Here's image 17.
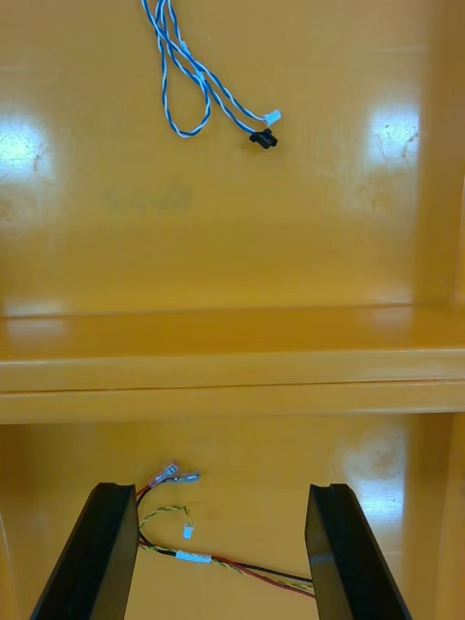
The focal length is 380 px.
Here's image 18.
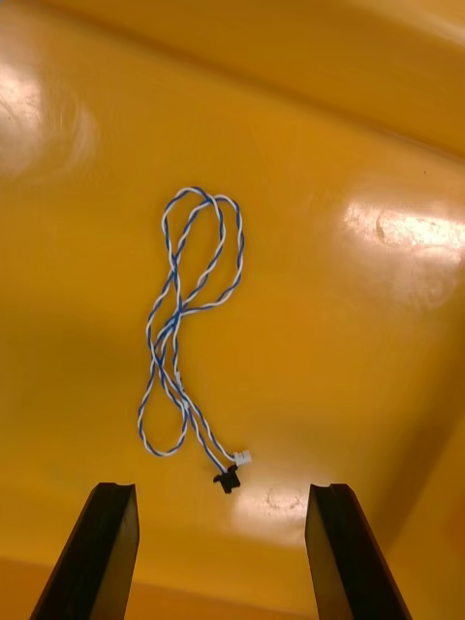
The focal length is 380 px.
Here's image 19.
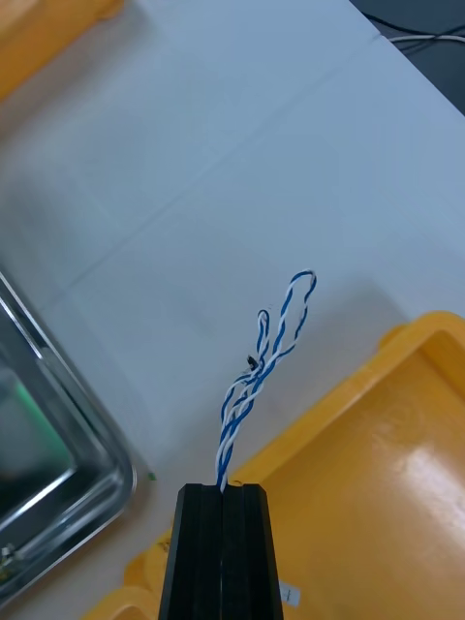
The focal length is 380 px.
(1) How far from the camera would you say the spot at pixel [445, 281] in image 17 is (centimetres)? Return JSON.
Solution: {"value_cm": 22.1}
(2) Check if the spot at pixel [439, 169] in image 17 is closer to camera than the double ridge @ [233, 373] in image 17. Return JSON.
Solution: {"value": false}
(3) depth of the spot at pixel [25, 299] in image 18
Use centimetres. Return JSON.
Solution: {"value_cm": 17.0}
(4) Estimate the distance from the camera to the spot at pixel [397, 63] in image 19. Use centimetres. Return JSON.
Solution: {"value_cm": 37.3}
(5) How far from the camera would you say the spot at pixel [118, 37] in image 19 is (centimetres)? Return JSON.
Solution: {"value_cm": 39.5}
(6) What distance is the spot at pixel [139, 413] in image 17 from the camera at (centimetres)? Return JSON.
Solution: {"value_cm": 17.2}
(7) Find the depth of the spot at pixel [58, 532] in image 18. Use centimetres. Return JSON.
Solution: {"value_cm": 20.7}
